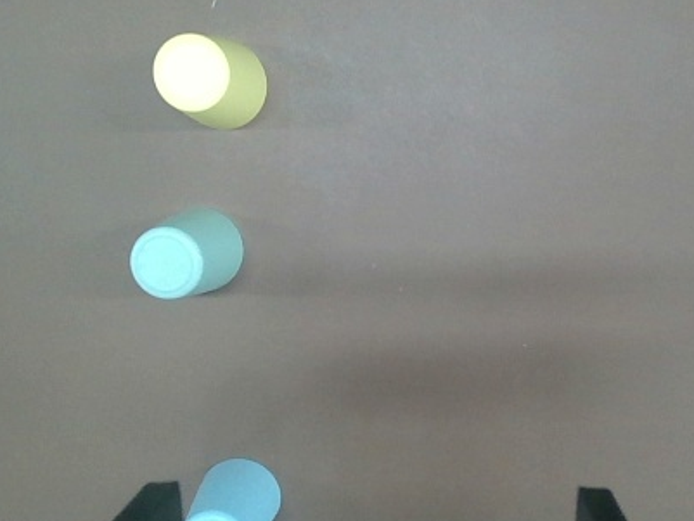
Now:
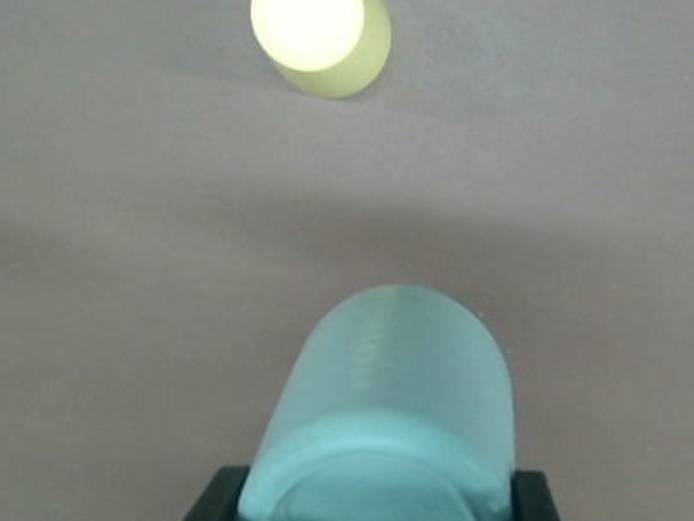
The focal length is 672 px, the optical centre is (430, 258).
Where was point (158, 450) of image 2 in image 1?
[158, 412]
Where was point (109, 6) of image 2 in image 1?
[67, 94]
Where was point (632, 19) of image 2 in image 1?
[434, 31]
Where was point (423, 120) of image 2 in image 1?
[301, 131]
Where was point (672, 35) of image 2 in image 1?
[465, 36]
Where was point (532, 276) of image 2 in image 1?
[404, 229]
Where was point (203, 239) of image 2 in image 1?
hidden
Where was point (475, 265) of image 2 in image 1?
[360, 229]
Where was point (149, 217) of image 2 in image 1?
[121, 238]
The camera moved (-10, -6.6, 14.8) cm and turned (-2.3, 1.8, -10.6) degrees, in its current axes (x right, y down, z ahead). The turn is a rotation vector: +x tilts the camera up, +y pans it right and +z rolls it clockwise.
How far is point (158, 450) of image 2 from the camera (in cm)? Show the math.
Match in image 1: (158, 412)
Lens distortion: small
With the camera's turn undone = (158, 412) rotated by (2.3, -1.8, 10.6) degrees = (114, 331)
Shift in y = 331 - 450 = -119 px
Pixels from centre = 331 - 258 = 73 px
Depth = (focal length * move down - pixels from centre * move ahead) / shift = (672 * (-6.6) - 73 * 14.8) / (-119) = (-4435.2 - 1080.4) / (-119) = -5515.6 / (-119) = 46.3 cm
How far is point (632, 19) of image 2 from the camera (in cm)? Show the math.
Match in image 1: (434, 31)
Lens distortion: small
With the camera's turn undone = (434, 31) rotated by (2.3, -1.8, 10.6) degrees = (458, 4)
Shift in x = 458 - 632 = -174 px
Pixels from centre = 458 - 430 = 28 px
Depth = (focal length * move right - pixels from centre * move ahead) / shift = (672 * (-10) - 28 * 14.8) / (-174) = (-6720 - 414.4) / (-174) = -7134.4 / (-174) = 41.0 cm
